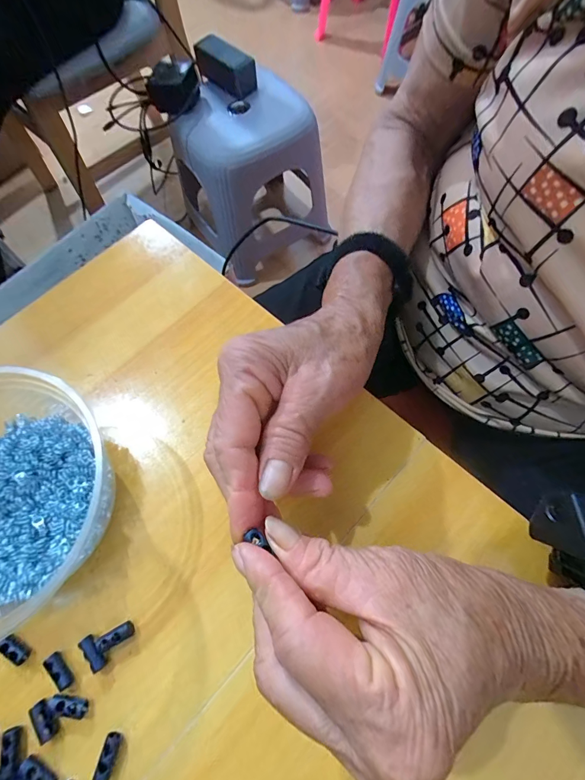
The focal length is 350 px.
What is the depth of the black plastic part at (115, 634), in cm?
19.4
